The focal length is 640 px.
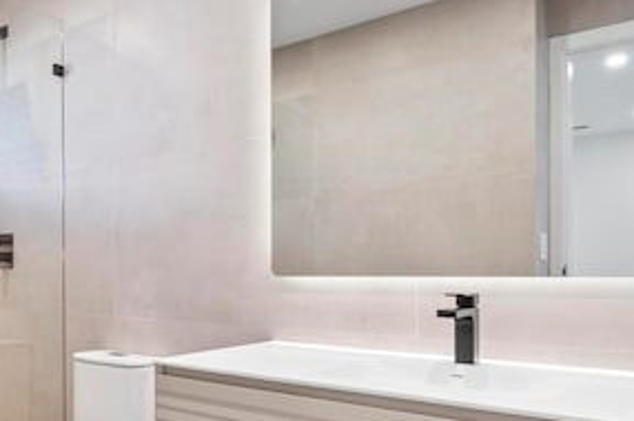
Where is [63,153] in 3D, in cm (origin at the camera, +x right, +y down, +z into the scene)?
(-109, -24, 263)

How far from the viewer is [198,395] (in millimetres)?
1451

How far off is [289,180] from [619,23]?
0.91 meters

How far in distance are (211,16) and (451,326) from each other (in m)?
1.32

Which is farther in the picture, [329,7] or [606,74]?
[329,7]

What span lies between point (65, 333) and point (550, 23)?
6.70 feet

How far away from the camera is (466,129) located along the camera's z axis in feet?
5.79

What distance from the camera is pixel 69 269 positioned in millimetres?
2568

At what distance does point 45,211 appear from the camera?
2.62 m

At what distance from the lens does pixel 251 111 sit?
2125 millimetres

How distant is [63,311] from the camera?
256cm

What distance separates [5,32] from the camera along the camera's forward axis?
2.74m

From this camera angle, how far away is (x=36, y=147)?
265 cm

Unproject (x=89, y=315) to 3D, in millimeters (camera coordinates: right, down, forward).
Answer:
(-932, 429, 2470)

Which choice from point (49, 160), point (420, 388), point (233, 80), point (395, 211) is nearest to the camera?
point (420, 388)

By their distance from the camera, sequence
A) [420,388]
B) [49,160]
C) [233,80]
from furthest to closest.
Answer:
[49,160] > [233,80] > [420,388]

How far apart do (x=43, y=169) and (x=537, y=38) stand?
1.93 meters

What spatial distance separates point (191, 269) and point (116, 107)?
0.76m

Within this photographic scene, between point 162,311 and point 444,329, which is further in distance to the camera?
point 162,311

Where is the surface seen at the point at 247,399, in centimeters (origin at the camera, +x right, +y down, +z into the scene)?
(-16, 42, 137)

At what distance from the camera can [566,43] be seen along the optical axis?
5.52 feet

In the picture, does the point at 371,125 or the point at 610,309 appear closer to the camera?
the point at 610,309

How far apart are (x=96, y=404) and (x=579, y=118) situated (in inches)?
67.4
